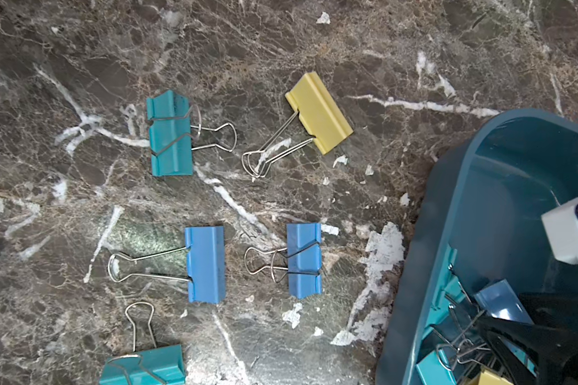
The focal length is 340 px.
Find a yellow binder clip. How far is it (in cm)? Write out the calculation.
Location: (315, 107)
Opposite edges: (246, 172), (333, 99)
Apparent size = sqrt((333 - 246)**2 + (172 - 99)**2) = 114 px
Physical size ~ 8.0 cm
Distance from the camera = focal length * physical size / apparent size = 340 * 8.0 / 114 = 23.9 cm
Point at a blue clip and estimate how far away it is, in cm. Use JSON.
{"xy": [139, 372], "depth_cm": 22.6}
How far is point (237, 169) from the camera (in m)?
0.251
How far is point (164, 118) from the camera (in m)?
0.225
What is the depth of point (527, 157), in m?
0.270
